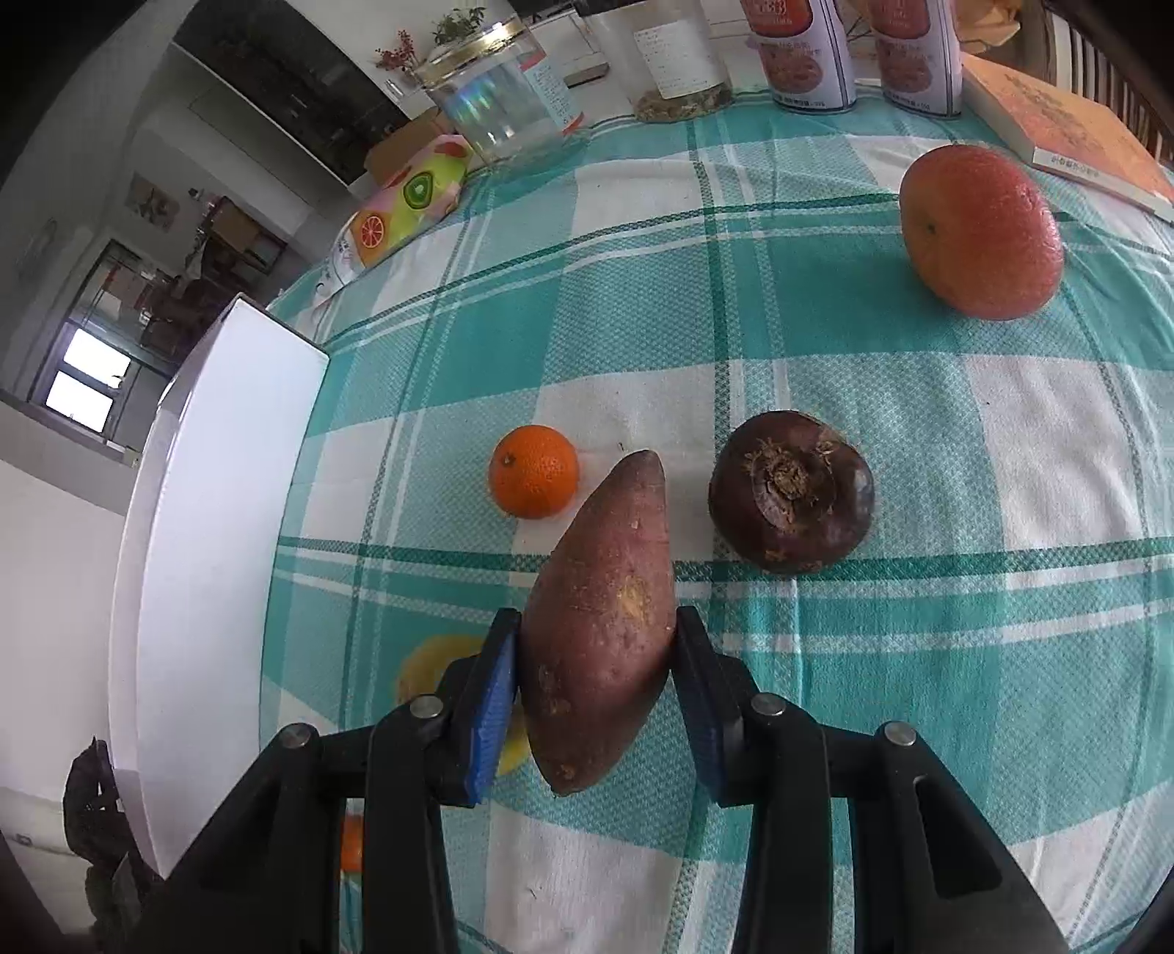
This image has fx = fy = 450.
In this photo, the way the yellow fruit at column 430, row 665 must go, left or right, to reach the dark purple round fruit at column 791, row 490 is right.
Given the location of the dark purple round fruit at column 791, row 490, the move that brings the fruit-print pack at column 408, row 202 there in camera terms is 205mm right, 244mm down and 175mm back.
The horizontal direction the mandarin must move in the image to reach the dark purple round fruit at column 791, row 490 is right.
Looking at the image, the mandarin is positioned relative to the fruit-print pack in this vertical direction: down.
